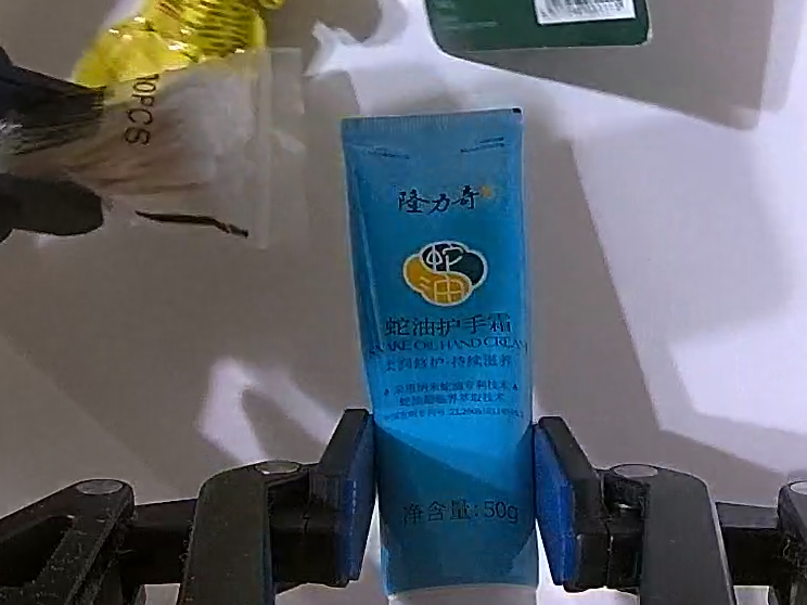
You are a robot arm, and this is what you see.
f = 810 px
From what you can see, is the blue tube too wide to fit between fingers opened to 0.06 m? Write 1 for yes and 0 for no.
0
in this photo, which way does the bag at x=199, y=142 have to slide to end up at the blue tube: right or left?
right
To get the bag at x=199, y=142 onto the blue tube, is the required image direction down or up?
down
